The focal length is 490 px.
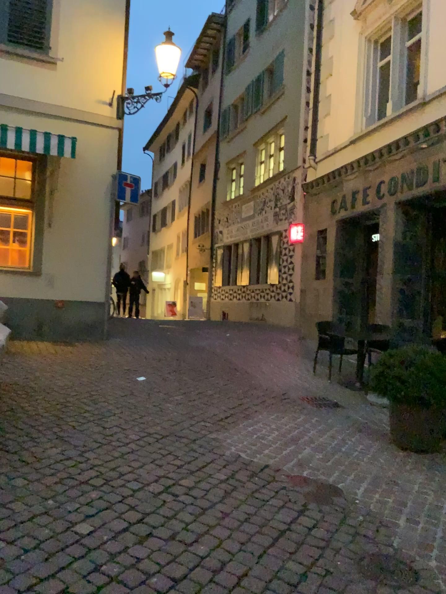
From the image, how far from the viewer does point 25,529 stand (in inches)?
96.6

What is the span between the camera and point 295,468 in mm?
3633

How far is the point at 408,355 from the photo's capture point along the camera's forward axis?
173 inches

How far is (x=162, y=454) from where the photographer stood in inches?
142

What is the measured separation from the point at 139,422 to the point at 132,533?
178 centimetres

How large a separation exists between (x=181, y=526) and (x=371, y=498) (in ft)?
4.41

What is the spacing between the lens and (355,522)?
9.57ft

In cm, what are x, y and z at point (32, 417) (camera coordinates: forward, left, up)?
(410, 158, -106)

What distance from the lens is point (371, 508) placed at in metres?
3.11

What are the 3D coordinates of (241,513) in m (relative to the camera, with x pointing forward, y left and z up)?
(2.88, -0.11, -1.30)

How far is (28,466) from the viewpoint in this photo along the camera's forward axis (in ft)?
10.4

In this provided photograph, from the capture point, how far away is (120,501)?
285cm

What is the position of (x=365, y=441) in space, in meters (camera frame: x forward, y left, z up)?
(4.42, -1.28, -1.35)

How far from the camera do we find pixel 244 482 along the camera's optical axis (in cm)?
330
